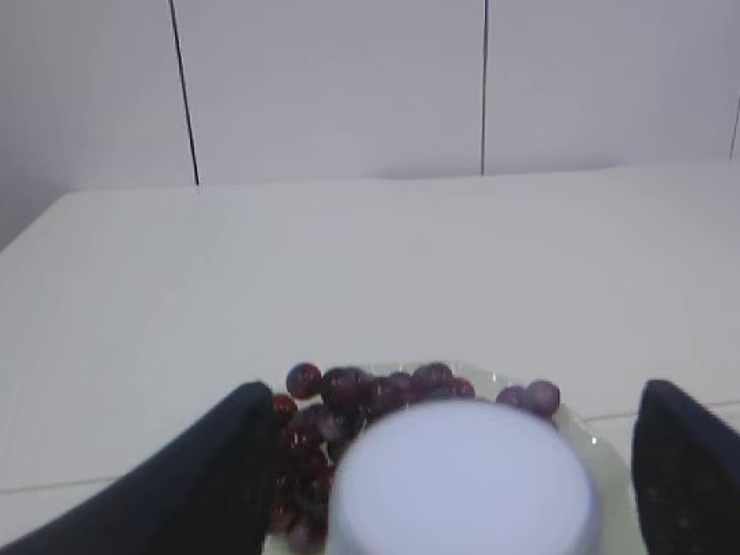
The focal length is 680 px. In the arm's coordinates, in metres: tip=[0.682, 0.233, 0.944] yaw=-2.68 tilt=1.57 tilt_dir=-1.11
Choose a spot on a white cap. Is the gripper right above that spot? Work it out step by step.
White cap: pixel (462, 500)
Going straight down, the gripper lands: below the image
Error right in the image ~ 0.000 m
Error up in the image ~ -0.031 m (as if seen from straight overhead; perspective puts the point's pixel above the landing spot)
Image right, in the arm's axes = (cos(yaw), sin(yaw)) = (cos(-2.68), sin(-2.68)) = (-0.895, -0.445)
Image up, in the arm's axes = (-sin(yaw), cos(yaw)) = (0.445, -0.895)
Move = error right * image right + error up * image up = 0.000 * (-0.895, -0.445) + (-0.031) * (0.445, -0.895) = (-0.014, 0.028) m
Target = tip + move = (0.682, 0.233) + (-0.014, 0.028) = (0.668, 0.261) m
Distance to move = sqrt((-0.014)**2 + 0.028**2) = 0.031 m
Lined up (within 0.02 m)? 0.031 >= 0.02, so no
